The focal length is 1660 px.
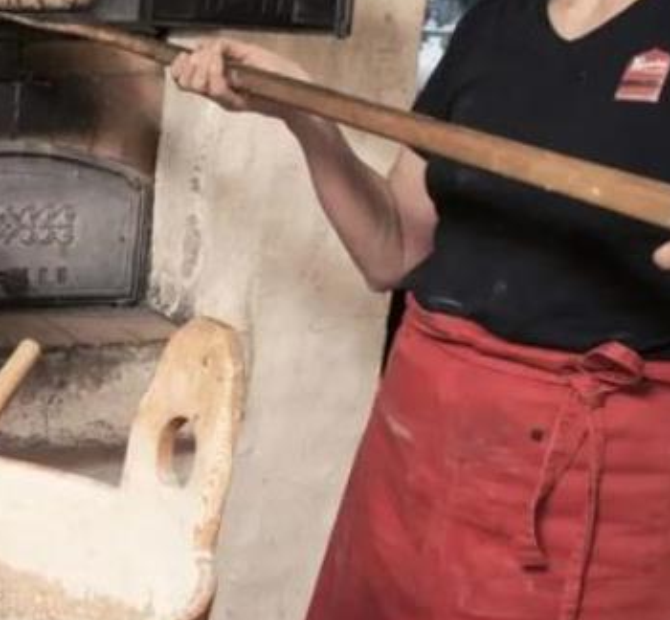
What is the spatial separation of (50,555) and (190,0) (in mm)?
899

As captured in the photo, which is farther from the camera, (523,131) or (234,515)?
(234,515)

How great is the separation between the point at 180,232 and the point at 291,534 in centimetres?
52

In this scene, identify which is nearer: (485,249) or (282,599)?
(485,249)

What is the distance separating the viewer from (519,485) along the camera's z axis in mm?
1561

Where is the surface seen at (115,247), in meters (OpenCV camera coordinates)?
(-0.35, -0.10, 2.63)

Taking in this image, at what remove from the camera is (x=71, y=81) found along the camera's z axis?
8.55 feet

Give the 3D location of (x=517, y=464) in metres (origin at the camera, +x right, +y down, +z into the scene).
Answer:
(0.17, 0.14, 1.56)

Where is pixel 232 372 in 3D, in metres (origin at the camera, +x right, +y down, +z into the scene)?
(-0.08, 0.05, 1.37)

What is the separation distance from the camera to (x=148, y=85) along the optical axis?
103 inches

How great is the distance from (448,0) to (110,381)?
2.53 metres

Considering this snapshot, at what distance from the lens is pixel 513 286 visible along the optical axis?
1.57 metres

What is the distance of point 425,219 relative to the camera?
71.4 inches

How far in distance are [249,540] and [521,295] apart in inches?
45.3

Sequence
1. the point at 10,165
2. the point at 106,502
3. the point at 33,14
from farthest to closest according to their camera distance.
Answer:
the point at 10,165 → the point at 33,14 → the point at 106,502

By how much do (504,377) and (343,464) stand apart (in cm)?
110

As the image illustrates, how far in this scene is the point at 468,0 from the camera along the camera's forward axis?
180 inches

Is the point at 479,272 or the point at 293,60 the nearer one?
the point at 479,272

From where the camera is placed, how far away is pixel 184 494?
134cm

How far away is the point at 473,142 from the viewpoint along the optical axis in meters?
1.37

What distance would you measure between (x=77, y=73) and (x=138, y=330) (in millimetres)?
434

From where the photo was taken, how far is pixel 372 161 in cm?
249

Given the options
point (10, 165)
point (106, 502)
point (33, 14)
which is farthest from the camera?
point (10, 165)
